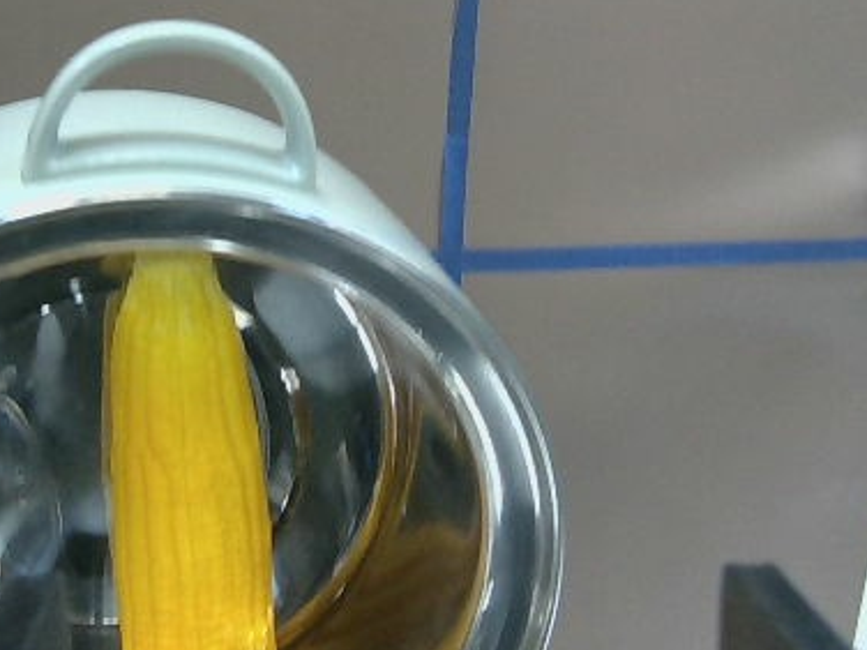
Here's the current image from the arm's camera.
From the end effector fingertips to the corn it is 6.3 inches.
